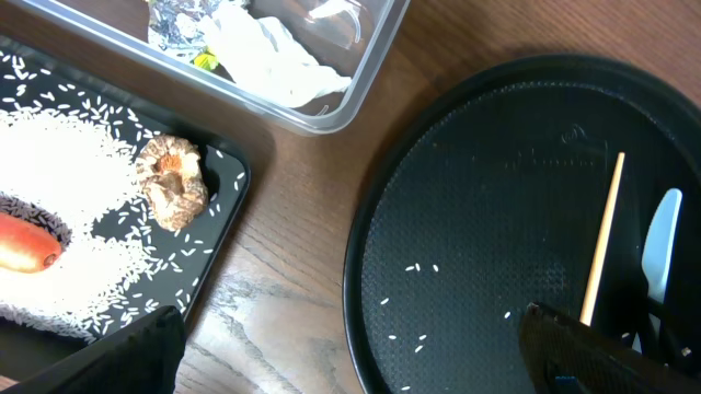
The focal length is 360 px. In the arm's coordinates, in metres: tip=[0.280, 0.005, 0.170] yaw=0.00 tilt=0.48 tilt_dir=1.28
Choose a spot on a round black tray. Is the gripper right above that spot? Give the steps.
Round black tray: pixel (480, 208)
Where the gripper would land: (317, 242)
Error right in the image ≈ 0.129 m
Error up in the image ≈ 0.026 m
Image right, in the arm's axes = (cos(yaw), sin(yaw)) = (cos(0.00), sin(0.00)) = (1.000, 0.000)
Image up, in the arm's axes = (-sin(yaw), cos(yaw)) = (0.000, 1.000)
Move = error right * image right + error up * image up = 0.129 * (1.000, 0.000) + 0.026 * (0.000, 1.000) = (0.129, 0.026) m
Goal = tip + move = (0.280, 0.005) + (0.129, 0.026) = (0.409, 0.031) m
Distance to move = sqrt(0.129^2 + 0.026^2) = 0.132 m
Lined up (within 0.02 m)? 0.132 >= 0.02, so no
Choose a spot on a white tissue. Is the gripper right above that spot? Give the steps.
White tissue: pixel (276, 71)
Where the gripper would land: (317, 242)
Error right in the image ≈ -0.030 m
Error up in the image ≈ 0.121 m
Image right, in the arm's axes = (cos(yaw), sin(yaw)) = (cos(0.00), sin(0.00)) = (1.000, 0.000)
Image up, in the arm's axes = (-sin(yaw), cos(yaw)) = (0.000, 1.000)
Move = error right * image right + error up * image up = -0.030 * (1.000, 0.000) + 0.121 * (0.000, 1.000) = (-0.030, 0.121) m
Goal = tip + move = (0.280, 0.005) + (-0.030, 0.121) = (0.250, 0.126) m
Distance to move = sqrt((-0.030)^2 + 0.121^2) = 0.125 m
Lined up (within 0.02 m)? 0.125 >= 0.02, so no
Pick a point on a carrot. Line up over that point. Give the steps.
Carrot: pixel (30, 250)
Where the gripper would land: (317, 242)
Error right in the image ≈ -0.186 m
Error up in the image ≈ -0.001 m
Image right, in the arm's axes = (cos(yaw), sin(yaw)) = (cos(0.00), sin(0.00)) = (1.000, 0.000)
Image up, in the arm's axes = (-sin(yaw), cos(yaw)) = (0.000, 1.000)
Move = error right * image right + error up * image up = -0.186 * (1.000, 0.000) + (-0.001) * (0.000, 1.000) = (-0.186, -0.001) m
Goal = tip + move = (0.280, 0.005) + (-0.186, -0.001) = (0.094, 0.004) m
Distance to move = sqrt((-0.186)^2 + (-0.001)^2) = 0.186 m
Lined up to begin with (within 0.02 m)? 0.186 >= 0.02, so no
